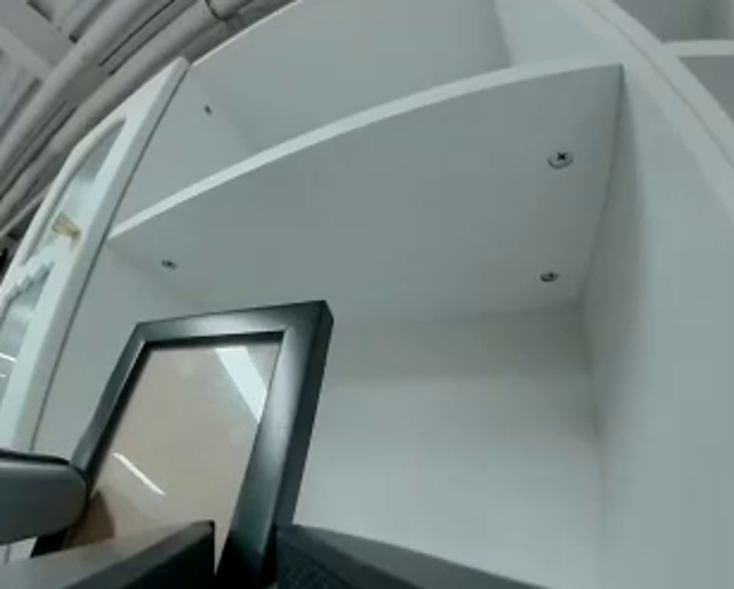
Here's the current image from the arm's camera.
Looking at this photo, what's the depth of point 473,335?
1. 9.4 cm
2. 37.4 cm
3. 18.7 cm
2
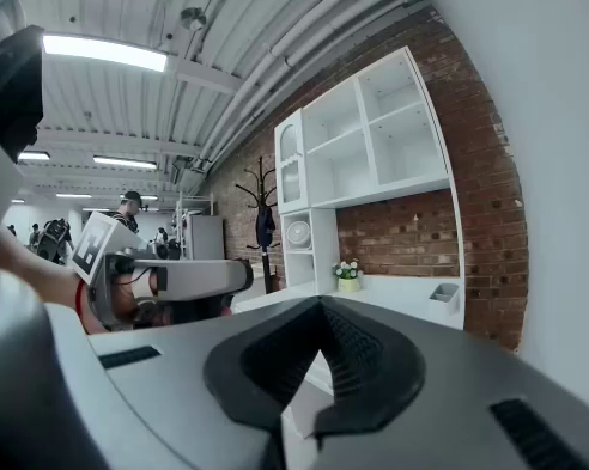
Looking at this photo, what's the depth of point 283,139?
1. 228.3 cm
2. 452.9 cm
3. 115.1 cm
3
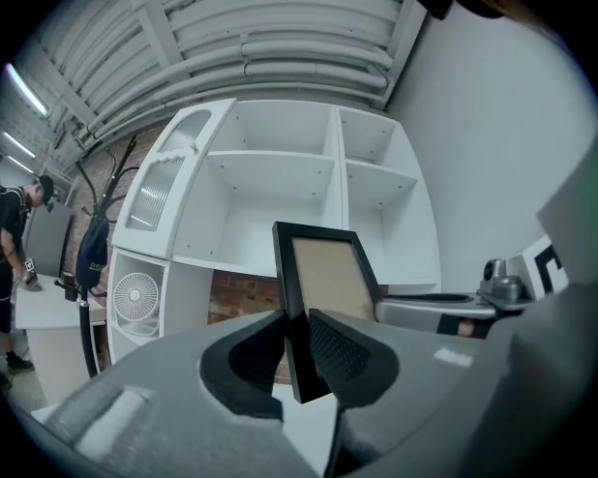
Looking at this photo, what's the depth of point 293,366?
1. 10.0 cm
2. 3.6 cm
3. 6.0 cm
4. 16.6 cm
1
